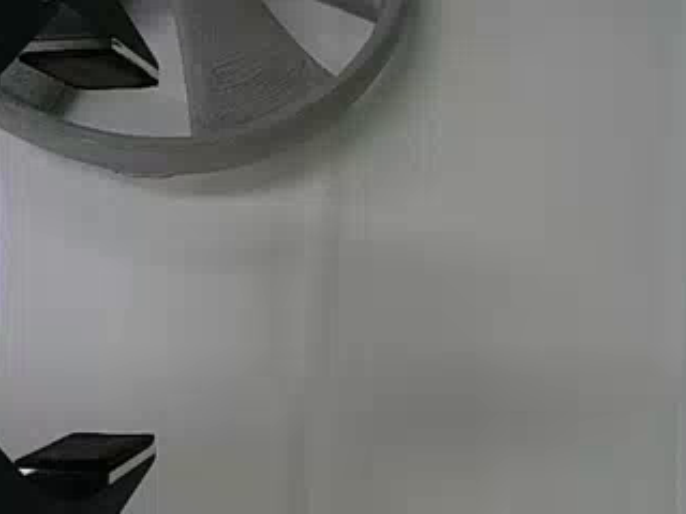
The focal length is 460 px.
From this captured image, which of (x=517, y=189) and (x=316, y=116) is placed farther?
(x=517, y=189)

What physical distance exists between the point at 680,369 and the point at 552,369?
0.365ft

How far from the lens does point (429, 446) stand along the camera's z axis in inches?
11.92

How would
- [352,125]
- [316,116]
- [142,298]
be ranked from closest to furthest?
[316,116]
[142,298]
[352,125]

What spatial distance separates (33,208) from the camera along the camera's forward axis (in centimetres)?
27.6

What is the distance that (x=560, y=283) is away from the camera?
0.321 metres

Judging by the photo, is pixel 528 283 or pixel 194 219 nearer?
pixel 194 219

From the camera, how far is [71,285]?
278 millimetres

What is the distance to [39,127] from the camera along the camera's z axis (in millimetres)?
238

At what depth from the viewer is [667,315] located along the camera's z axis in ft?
1.085

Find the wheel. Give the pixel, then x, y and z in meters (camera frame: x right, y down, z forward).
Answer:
(249,97), at (-0.053, -0.093, 0.275)

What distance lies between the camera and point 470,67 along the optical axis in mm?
319

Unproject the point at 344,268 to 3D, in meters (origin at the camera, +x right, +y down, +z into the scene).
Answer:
(0.001, 0.008, 0.301)

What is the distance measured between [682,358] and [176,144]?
1.254ft

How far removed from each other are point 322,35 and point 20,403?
282 mm

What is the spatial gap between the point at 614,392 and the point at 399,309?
0.577ft

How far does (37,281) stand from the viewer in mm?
275

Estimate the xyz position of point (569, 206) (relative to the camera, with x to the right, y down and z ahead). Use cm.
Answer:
(16.5, -3.7, 32.4)
